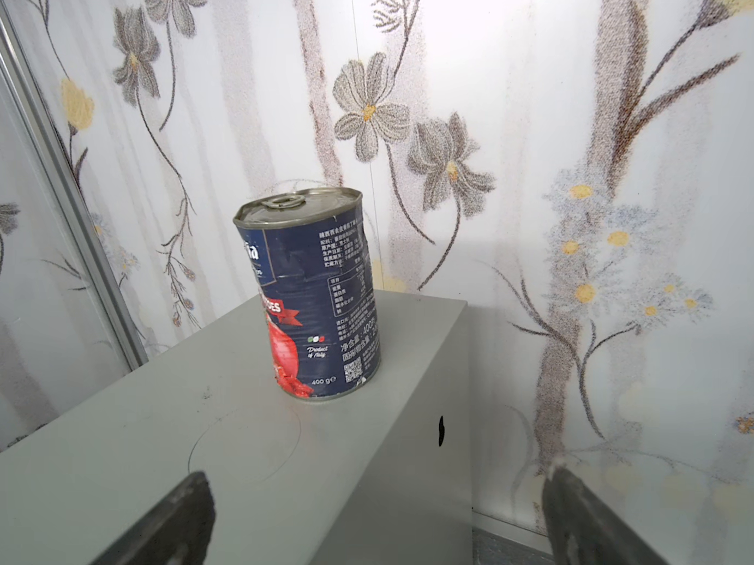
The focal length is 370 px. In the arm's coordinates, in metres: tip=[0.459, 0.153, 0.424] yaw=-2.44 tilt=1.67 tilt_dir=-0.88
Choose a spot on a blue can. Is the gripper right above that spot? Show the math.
Blue can: pixel (303, 234)
Spot straight below the gripper: below the picture
Gap right in the picture: about -0.032 m
Gap up in the picture: about 0.115 m
Picture right, in the arm's axes = (cos(yaw), sin(yaw)) = (cos(-2.44), sin(-2.44)) = (-0.764, -0.645)
Picture up, in the arm's axes = (-sin(yaw), cos(yaw)) = (0.645, -0.764)
Move = gap right * picture right + gap up * picture up = -0.032 * (-0.764, -0.645) + 0.115 * (0.645, -0.764) = (0.099, -0.067) m
Target = tip + move = (0.459, 0.153) + (0.099, -0.067) = (0.558, 0.086) m
Distance to move = sqrt(0.099^2 + (-0.067)^2) = 0.120 m
Lined up (within 0.02 m)? 0.120 >= 0.02, so no
